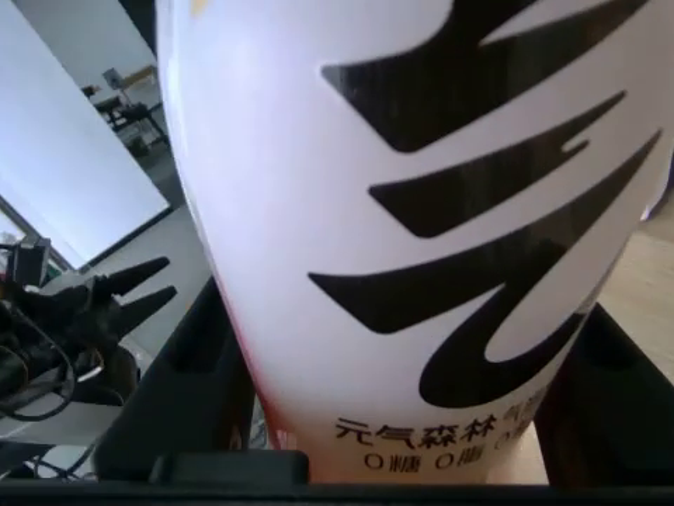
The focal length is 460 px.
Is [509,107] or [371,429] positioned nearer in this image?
[509,107]

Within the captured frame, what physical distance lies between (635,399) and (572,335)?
1.6 cm

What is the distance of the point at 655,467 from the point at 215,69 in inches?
3.00

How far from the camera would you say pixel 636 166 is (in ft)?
0.175

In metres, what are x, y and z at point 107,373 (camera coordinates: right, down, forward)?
(-0.231, 0.122, 0.474)

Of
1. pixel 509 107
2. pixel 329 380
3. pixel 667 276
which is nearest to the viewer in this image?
pixel 509 107

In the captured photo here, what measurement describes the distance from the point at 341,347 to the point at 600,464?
44 millimetres

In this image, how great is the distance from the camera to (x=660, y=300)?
10.12 inches

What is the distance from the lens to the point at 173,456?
6.4 centimetres

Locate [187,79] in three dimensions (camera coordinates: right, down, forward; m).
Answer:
(-0.017, -0.019, 0.052)

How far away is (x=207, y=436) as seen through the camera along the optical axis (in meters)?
0.071

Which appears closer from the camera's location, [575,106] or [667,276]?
[575,106]

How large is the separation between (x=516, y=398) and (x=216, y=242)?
0.053 m

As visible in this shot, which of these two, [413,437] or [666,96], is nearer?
[666,96]

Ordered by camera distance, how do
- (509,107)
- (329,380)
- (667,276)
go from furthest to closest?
1. (667,276)
2. (329,380)
3. (509,107)

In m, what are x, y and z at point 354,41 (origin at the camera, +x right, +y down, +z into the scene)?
(0.002, -0.020, 0.043)

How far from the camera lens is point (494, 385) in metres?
0.070

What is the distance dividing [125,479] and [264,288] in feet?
0.110

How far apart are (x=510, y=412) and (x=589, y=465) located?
1.4 centimetres

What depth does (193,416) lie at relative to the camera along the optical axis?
74 millimetres

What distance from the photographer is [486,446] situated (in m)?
0.080

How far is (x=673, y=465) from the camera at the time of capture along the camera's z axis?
0.062 meters

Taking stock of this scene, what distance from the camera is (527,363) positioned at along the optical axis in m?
0.068
